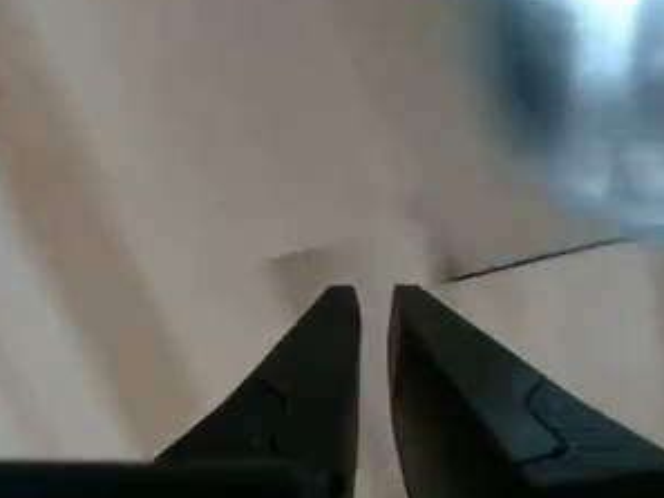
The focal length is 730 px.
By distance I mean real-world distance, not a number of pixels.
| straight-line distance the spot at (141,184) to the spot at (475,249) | 12.2 cm |
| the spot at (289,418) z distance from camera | 6.7 cm |
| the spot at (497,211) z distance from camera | 25.5 cm |
